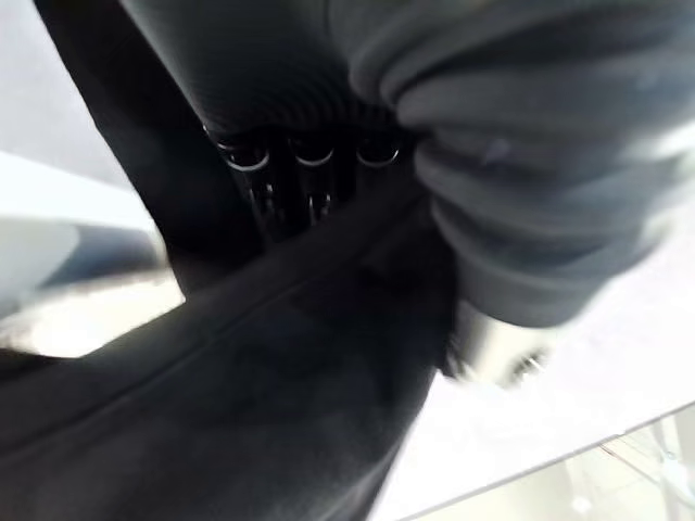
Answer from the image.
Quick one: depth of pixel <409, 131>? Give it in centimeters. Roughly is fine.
8 centimeters
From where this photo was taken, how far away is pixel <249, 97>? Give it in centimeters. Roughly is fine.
8 centimeters
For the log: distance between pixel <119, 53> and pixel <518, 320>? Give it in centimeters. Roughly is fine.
16 centimeters
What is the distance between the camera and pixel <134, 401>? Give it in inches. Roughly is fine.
3 inches
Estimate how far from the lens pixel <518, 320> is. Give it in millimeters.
75 millimeters
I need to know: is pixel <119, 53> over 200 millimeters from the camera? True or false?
false
